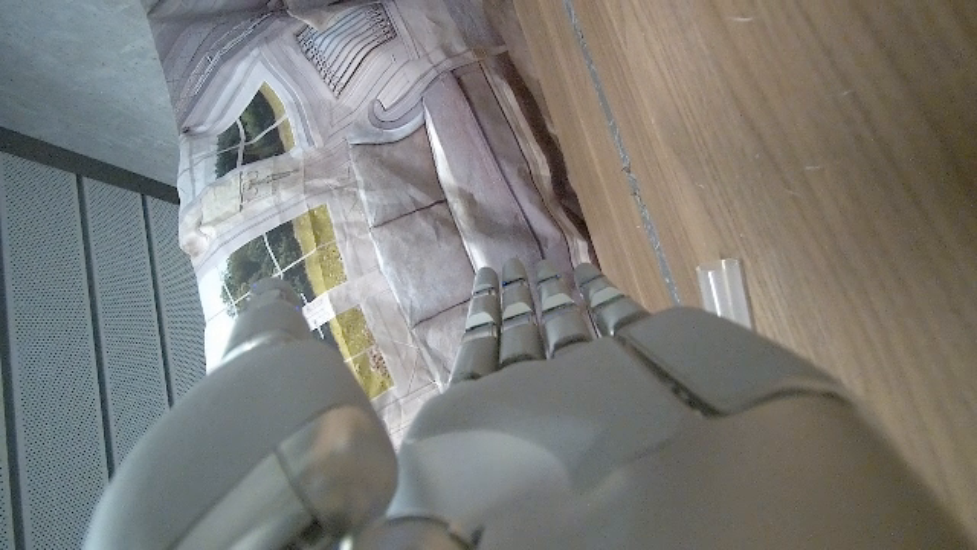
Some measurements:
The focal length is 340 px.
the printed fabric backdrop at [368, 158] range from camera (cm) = 66
